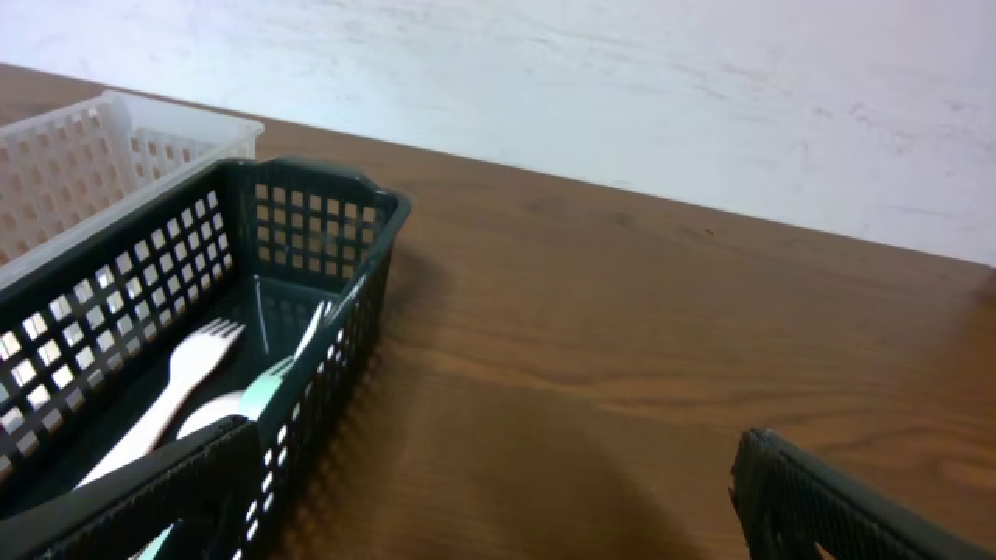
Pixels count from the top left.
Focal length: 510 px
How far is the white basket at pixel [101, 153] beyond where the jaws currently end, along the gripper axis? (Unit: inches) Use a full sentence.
Along where the gripper points, the separation between its tips and the white basket at pixel [101, 153] is 10.9in.
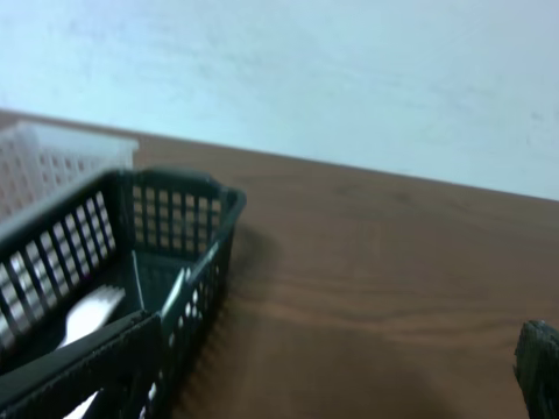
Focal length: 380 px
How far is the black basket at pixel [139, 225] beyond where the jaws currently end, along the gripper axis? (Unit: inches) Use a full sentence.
Along where the gripper points, the separation between its tips and the black basket at pixel [139, 225] is 9.2in.
